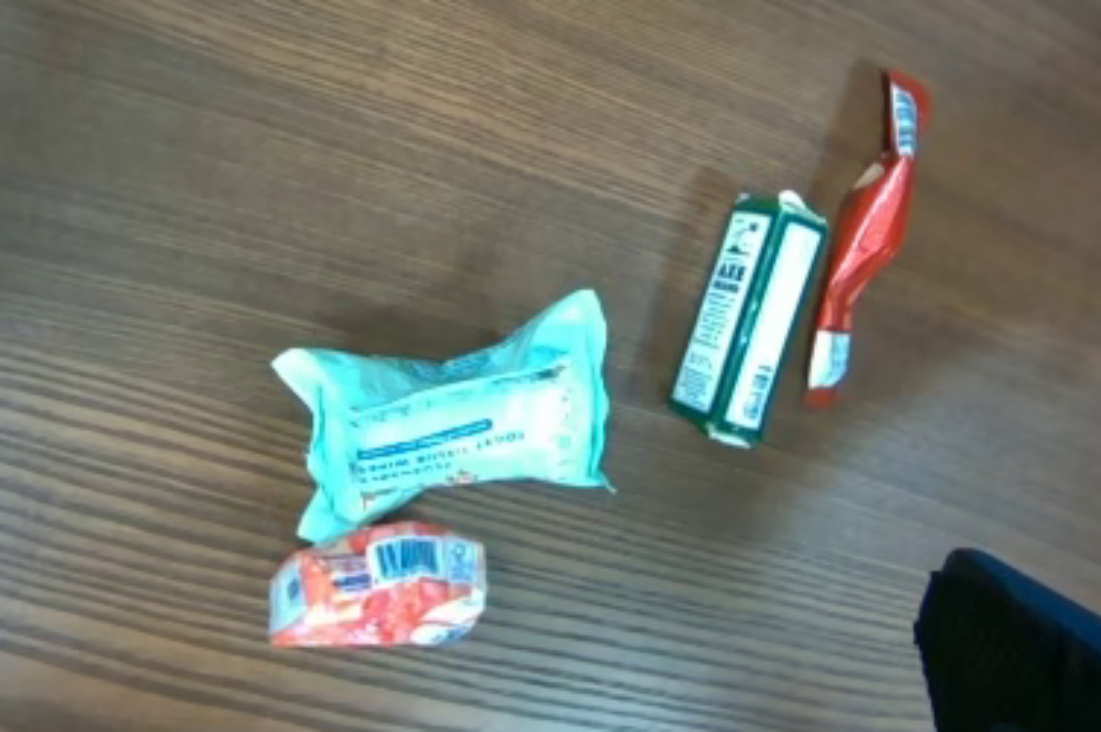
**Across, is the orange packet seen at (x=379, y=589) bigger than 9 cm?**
No

